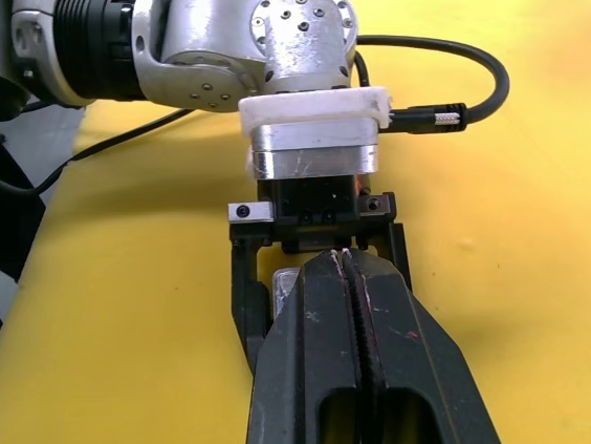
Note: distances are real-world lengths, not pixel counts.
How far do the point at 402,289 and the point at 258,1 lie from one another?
188 millimetres

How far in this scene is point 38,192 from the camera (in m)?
0.27

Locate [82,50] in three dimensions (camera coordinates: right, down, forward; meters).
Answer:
(-0.109, -0.087, 0.210)

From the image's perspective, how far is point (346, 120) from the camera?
0.458ft

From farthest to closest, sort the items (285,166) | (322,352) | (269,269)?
(269,269) → (285,166) → (322,352)

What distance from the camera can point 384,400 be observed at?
57 mm

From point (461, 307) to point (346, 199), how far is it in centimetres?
8.2

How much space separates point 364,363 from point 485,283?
0.540ft

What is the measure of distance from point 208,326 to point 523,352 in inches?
5.73

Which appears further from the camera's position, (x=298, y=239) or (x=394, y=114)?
(x=298, y=239)

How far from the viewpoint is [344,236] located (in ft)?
0.64

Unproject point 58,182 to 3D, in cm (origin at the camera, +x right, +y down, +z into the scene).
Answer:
(-16.0, -2.7, 27.7)

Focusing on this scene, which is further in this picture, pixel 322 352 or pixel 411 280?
pixel 411 280

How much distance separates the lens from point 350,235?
196mm

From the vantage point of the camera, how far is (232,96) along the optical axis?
21.9cm

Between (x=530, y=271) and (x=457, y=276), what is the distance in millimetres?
38

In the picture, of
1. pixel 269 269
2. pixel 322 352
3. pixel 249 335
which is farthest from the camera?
pixel 269 269

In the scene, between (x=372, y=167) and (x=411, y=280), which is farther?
(x=411, y=280)

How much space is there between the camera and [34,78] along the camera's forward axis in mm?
215

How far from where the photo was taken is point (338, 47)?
20.0 cm

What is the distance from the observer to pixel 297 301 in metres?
0.07

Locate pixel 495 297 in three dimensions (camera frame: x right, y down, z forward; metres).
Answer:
(0.098, 0.037, 0.196)

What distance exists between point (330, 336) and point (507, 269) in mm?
177
